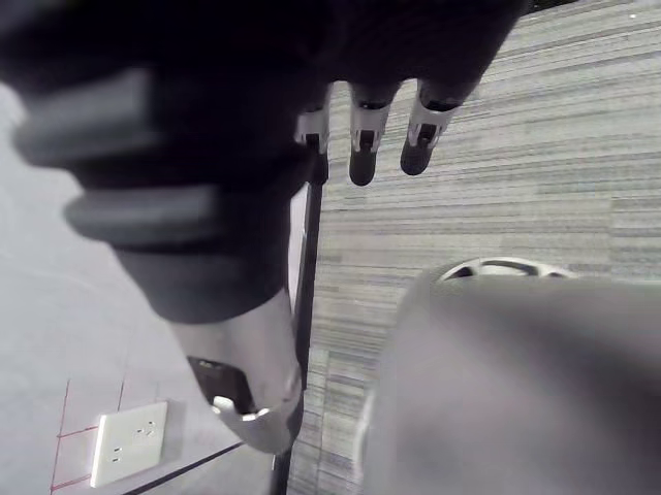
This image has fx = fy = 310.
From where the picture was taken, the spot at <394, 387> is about 4.4 inches away.
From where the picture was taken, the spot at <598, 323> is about 4.6 inches away.
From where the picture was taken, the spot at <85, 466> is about 13.6 inches away.
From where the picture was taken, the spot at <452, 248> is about 24.4 inches away.
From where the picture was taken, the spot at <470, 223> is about 24.1 inches away.
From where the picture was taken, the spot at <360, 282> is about 27.9 inches away.
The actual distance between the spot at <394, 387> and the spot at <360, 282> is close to 23.7 inches.
